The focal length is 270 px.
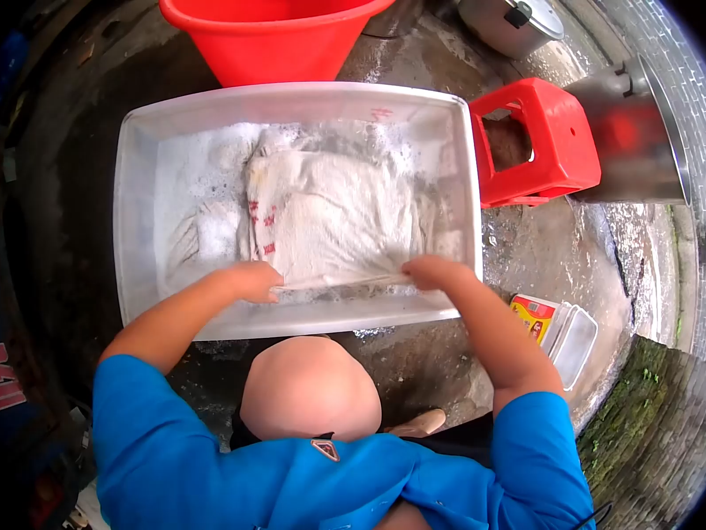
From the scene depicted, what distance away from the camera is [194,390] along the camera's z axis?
573 millimetres

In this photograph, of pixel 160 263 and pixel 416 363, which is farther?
pixel 416 363

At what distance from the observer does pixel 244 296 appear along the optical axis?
0.399 metres

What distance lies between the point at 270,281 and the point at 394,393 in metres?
0.468

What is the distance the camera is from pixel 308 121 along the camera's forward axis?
52.7 centimetres

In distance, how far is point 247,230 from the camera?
0.522 m

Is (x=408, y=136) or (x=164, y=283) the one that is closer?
(x=164, y=283)

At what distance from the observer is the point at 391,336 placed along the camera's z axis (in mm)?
653

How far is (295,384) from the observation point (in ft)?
0.806

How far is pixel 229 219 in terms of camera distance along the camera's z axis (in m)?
0.518

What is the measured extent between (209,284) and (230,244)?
19.2 cm

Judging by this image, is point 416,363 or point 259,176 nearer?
point 259,176

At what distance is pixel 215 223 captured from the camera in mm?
507

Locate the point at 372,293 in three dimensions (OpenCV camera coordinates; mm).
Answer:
(43, 62, 587)

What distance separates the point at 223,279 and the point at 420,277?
13.03 inches

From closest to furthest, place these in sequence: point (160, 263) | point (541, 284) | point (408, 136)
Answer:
point (160, 263) → point (408, 136) → point (541, 284)

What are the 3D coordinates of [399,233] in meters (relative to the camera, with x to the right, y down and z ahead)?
(0.099, -0.067, 0.565)

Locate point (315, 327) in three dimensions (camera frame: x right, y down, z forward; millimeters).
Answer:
(-64, 105, 450)

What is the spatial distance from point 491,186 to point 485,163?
61 millimetres

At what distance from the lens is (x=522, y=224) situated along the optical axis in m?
0.717

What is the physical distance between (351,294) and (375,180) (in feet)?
0.815

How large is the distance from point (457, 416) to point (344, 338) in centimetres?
51.1

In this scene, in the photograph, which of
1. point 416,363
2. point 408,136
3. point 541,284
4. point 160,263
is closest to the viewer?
point 160,263
